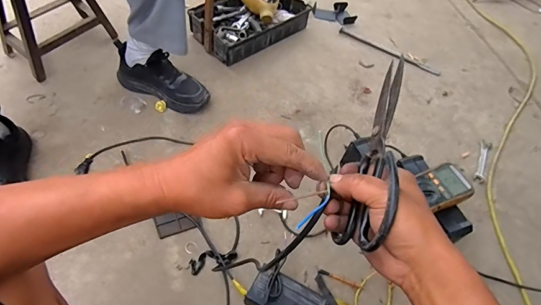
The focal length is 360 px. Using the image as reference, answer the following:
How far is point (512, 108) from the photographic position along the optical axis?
3.353 feet

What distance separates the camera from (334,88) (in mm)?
1048

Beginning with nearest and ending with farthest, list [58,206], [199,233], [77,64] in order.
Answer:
[58,206] < [199,233] < [77,64]

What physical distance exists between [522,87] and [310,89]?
61.3 centimetres

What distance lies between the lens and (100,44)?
99.5 cm

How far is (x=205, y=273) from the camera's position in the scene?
722 mm

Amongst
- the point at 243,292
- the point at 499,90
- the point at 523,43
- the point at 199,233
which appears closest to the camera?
the point at 243,292

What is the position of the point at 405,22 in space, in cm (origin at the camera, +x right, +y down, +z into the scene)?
(44.2, -42.6, 121.8)

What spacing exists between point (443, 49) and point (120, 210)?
115.0 centimetres

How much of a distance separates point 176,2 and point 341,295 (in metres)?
0.677

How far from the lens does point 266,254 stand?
2.494 ft

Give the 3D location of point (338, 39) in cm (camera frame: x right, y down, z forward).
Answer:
(21.2, -35.5, 115.8)

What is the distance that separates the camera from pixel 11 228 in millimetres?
244

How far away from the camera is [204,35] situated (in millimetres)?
1027

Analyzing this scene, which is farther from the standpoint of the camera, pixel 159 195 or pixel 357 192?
pixel 357 192

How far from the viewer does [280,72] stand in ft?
3.430

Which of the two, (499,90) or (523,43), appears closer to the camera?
(499,90)

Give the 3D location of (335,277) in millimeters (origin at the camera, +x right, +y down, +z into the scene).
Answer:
(132, 258, 739)

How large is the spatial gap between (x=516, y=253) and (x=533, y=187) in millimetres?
188

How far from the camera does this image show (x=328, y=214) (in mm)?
342

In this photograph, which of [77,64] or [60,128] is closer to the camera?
[60,128]

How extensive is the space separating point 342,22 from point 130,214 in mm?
1083

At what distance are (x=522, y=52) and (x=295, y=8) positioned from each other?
2.343 feet
